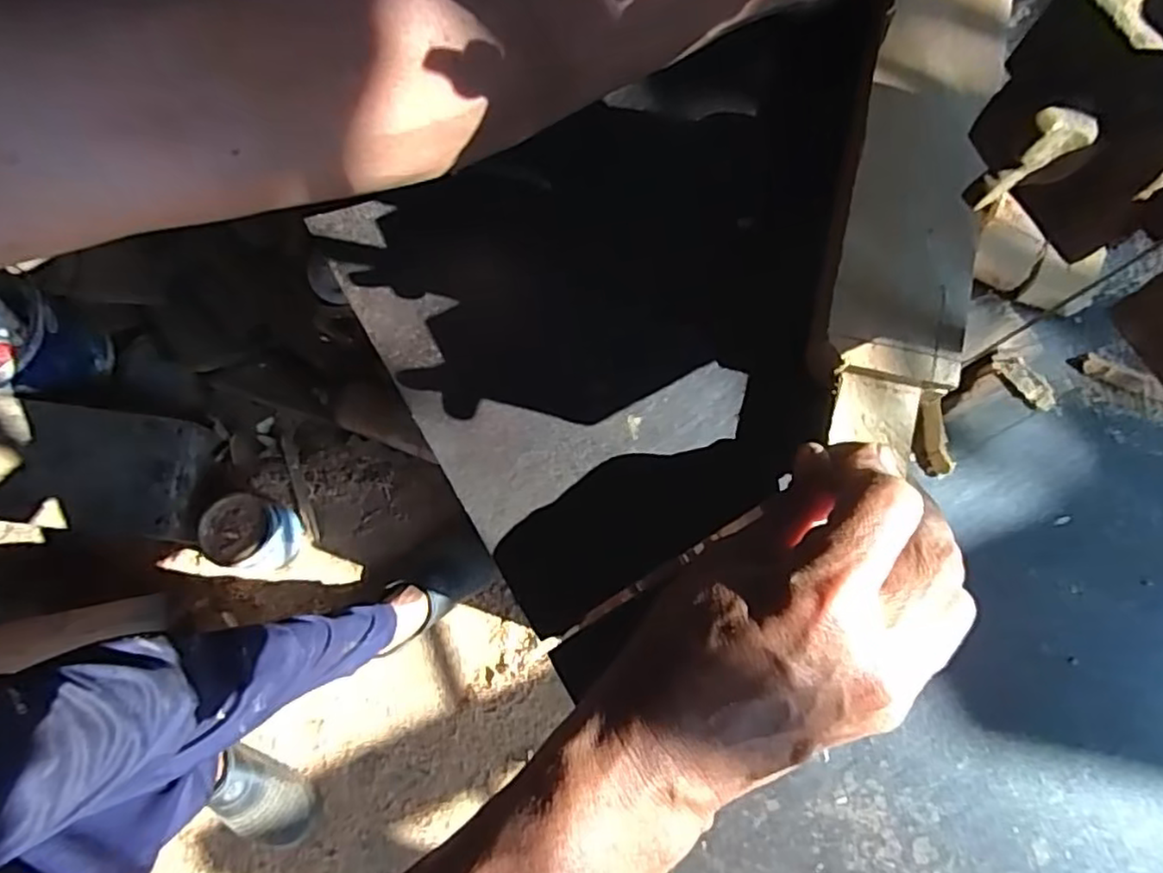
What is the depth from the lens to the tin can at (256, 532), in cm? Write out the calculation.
Edges: (196, 532), (304, 532)
Actual size across the line of sight ~ 17.3 cm
Apparent size = 304 - 196 = 108 px
Focal length ~ 660 px
Distance from the camera = focal length * actual size / apparent size = 660 * 17.3 / 108 = 105.7 cm
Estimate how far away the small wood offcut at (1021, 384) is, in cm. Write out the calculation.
Edges: (996, 354), (1053, 408)
Actual size across the line of sight ~ 3.3 cm
Apparent size = sqrt((1053 - 996)**2 + (408 - 354)**2) = 79 px
Distance from the camera = focal length * actual size / apparent size = 660 * 3.3 / 79 = 27.6 cm
